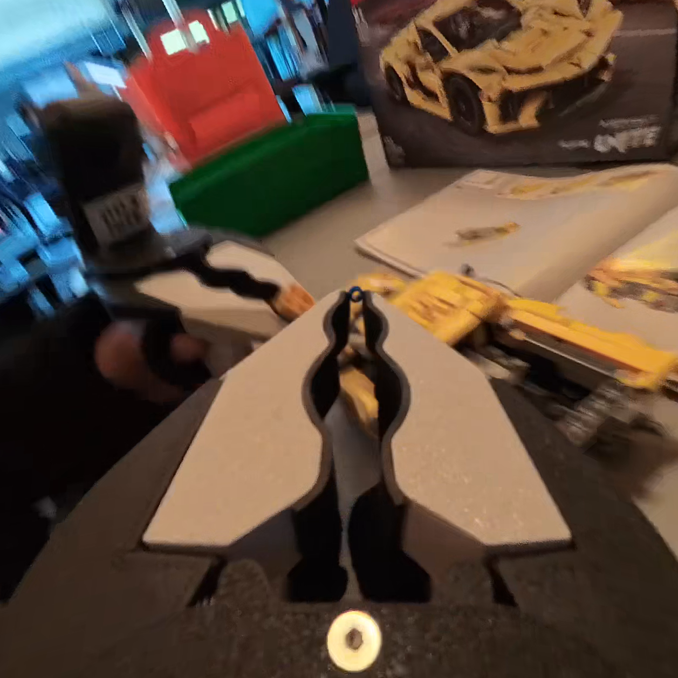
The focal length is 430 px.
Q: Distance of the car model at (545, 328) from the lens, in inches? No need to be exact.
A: 9 inches
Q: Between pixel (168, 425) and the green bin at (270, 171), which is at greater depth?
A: The green bin at (270, 171)
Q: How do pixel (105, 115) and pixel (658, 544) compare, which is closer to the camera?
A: Pixel (658, 544)
